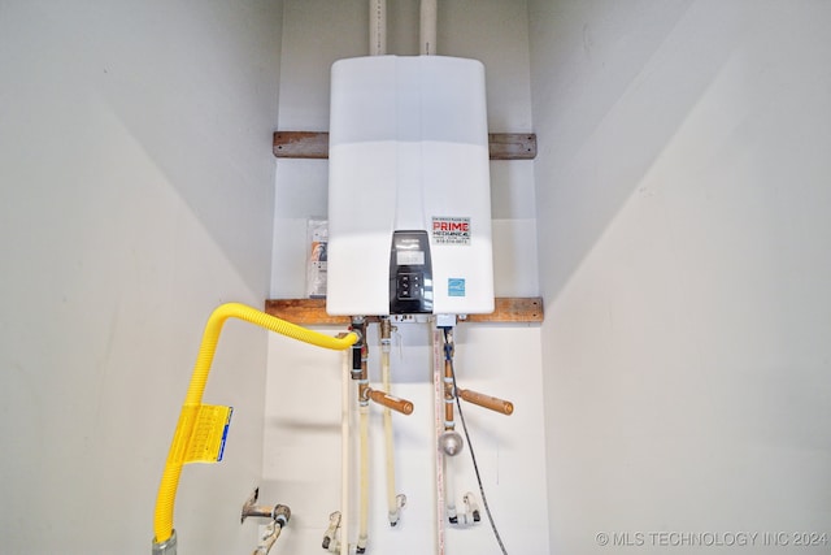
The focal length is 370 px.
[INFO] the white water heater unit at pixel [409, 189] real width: 43 centimeters.
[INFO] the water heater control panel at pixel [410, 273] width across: 11 centimeters.
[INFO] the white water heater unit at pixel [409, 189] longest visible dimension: 69 centimeters.
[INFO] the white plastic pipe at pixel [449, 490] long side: 21 centimeters.
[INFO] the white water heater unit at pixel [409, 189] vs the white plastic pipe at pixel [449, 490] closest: The white water heater unit.
